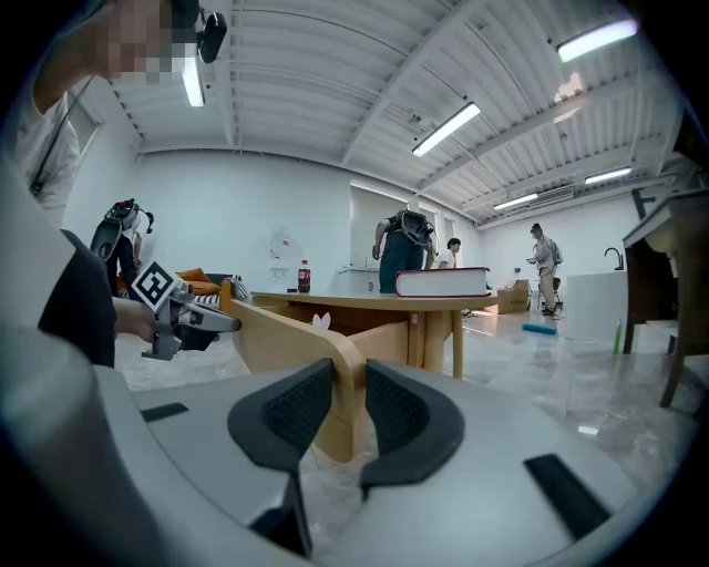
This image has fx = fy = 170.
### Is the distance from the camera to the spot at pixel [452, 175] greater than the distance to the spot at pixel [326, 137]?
yes

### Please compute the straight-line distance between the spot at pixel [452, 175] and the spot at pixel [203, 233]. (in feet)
15.9

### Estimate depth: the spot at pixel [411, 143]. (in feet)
7.7

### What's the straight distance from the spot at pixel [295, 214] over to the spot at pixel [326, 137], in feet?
4.7

